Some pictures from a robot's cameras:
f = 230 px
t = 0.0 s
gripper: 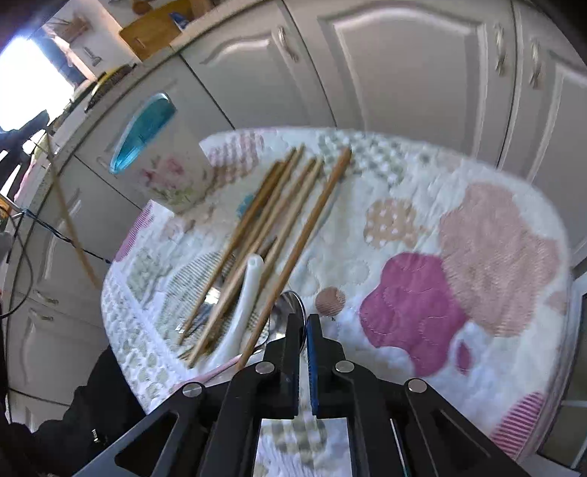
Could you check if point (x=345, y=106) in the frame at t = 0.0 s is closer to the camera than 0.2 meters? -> no
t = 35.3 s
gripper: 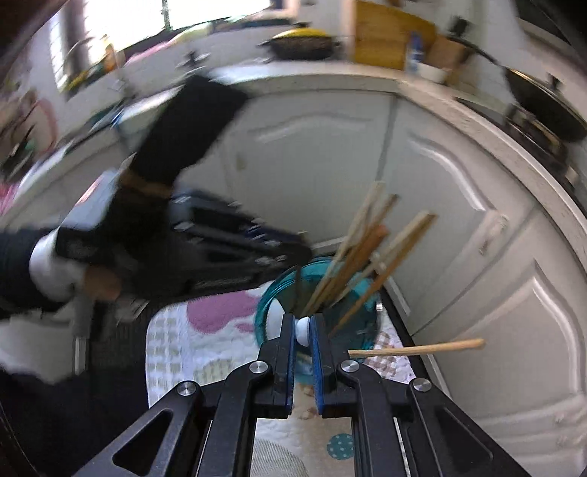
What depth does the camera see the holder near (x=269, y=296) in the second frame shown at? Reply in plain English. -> From where the picture was taken, the holder near (x=269, y=296) in the second frame shown is about 0.235 meters away.
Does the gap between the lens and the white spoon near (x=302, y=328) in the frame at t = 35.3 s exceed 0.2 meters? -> no
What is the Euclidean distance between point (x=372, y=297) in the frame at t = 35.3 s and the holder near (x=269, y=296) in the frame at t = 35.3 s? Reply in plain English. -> The vector from point (x=372, y=297) in the frame at t = 35.3 s to the holder near (x=269, y=296) in the frame at t = 35.3 s has a length of 0.104 meters.
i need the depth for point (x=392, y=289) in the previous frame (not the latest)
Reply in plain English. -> Looking through the camera, point (x=392, y=289) in the previous frame (not the latest) is about 0.148 meters away.
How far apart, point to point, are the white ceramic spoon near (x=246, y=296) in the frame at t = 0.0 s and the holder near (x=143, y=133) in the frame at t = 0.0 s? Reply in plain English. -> Measured point to point, the white ceramic spoon near (x=246, y=296) in the frame at t = 0.0 s and the holder near (x=143, y=133) in the frame at t = 0.0 s are 0.303 meters apart.
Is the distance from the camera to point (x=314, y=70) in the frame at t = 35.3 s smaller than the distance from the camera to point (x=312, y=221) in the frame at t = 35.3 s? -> yes
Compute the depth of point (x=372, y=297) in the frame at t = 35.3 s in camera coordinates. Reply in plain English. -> Point (x=372, y=297) in the frame at t = 35.3 s appears at a camera distance of 0.209 meters.
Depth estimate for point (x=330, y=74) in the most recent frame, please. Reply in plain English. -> Point (x=330, y=74) in the most recent frame lies at roughly 0.419 meters from the camera.
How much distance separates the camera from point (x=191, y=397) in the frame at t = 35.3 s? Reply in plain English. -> Point (x=191, y=397) in the frame at t = 35.3 s sits 0.058 meters from the camera.
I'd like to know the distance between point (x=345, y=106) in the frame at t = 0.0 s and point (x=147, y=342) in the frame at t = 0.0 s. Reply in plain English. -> The direct distance between point (x=345, y=106) in the frame at t = 0.0 s and point (x=147, y=342) in the frame at t = 0.0 s works out to 0.633 meters.
